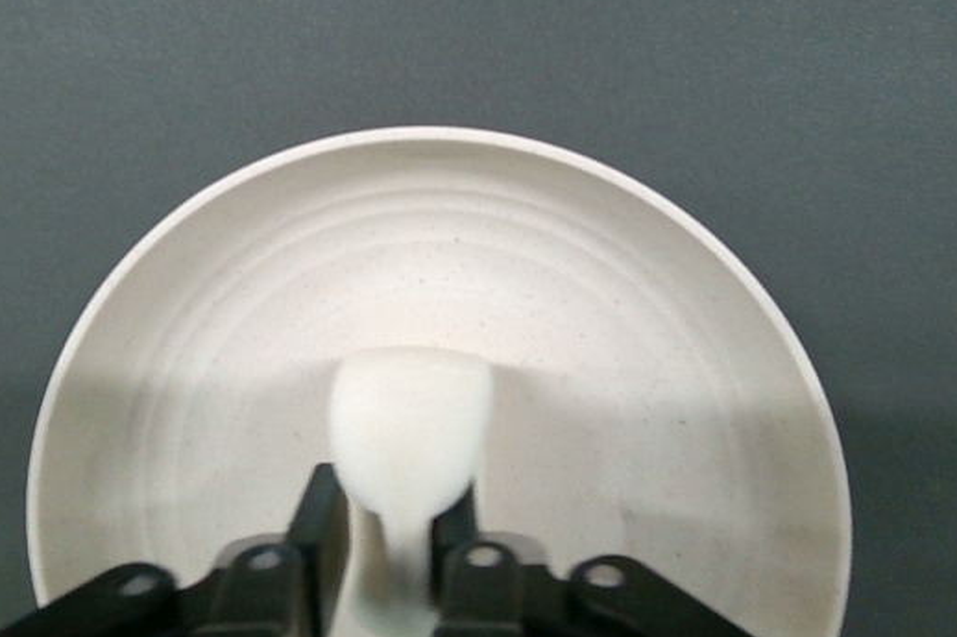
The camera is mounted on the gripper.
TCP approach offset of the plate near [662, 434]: 28 mm.
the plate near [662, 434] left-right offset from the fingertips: Right 70 mm.
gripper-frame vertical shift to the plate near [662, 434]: Up 15 mm.
